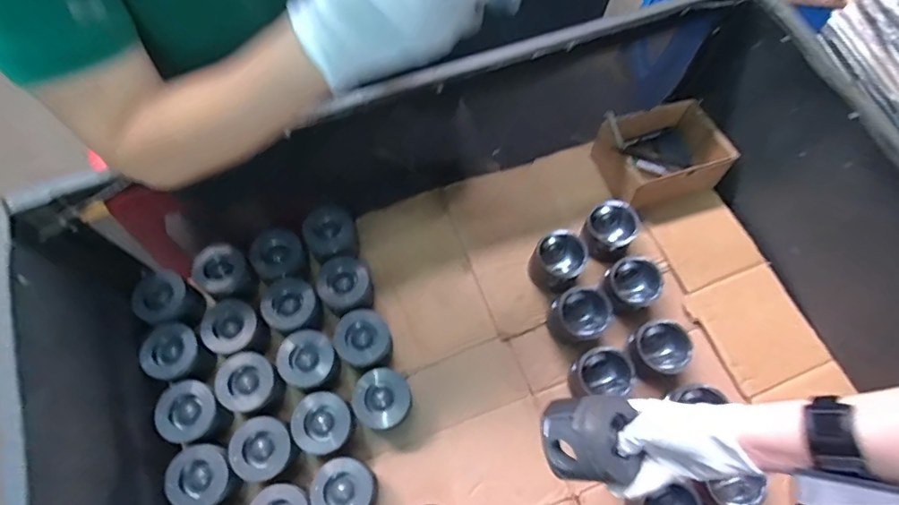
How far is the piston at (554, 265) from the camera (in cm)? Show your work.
Edge pixels: (558, 230), (558, 293)
Physical size ≈ 11.0 cm
Size in the image = 293 - 230 = 63 px
Focal length ≈ 510 px
Distance = focal length · physical size / size in the image = 510 · 11.0 / 63 = 89.0 cm
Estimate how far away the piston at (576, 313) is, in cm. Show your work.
Edge pixels: (547, 317), (613, 317)
Physical size ≈ 11.0 cm
Size in the image = 613 - 547 = 66 px
Distance = focal length · physical size / size in the image = 510 · 11.0 / 66 = 85.0 cm
